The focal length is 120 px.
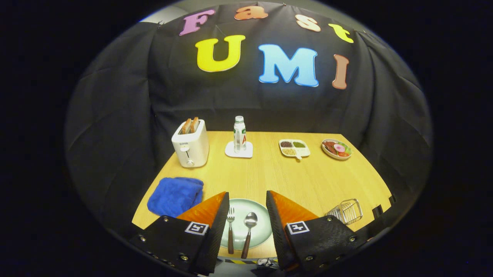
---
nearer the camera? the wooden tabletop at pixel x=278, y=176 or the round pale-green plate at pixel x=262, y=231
round pale-green plate
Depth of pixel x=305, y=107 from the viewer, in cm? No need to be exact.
71
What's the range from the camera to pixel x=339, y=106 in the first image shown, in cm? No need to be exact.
69
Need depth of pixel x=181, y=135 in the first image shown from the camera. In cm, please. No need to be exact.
41
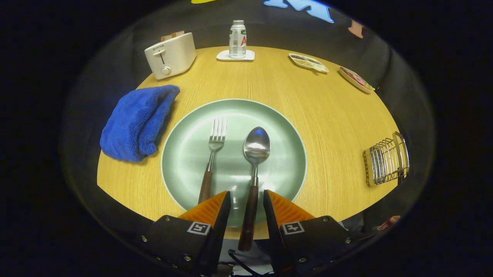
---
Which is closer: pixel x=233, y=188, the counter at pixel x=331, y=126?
pixel x=233, y=188
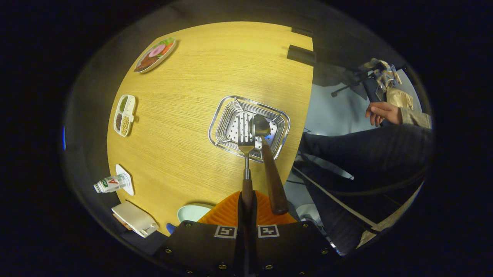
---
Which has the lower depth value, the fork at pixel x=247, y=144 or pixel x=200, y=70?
fork at pixel x=247, y=144
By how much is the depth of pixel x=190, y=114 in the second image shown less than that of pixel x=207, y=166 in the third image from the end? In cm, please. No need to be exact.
31
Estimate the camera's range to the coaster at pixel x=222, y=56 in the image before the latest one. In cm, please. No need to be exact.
34
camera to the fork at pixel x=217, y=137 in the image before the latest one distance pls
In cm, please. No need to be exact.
19
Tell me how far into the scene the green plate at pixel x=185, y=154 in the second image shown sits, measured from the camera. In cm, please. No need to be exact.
17
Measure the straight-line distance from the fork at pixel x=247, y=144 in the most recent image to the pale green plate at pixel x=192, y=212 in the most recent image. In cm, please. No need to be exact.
28
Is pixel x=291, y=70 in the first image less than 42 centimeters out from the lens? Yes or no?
No.
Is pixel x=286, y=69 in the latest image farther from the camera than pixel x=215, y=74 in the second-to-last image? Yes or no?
No.
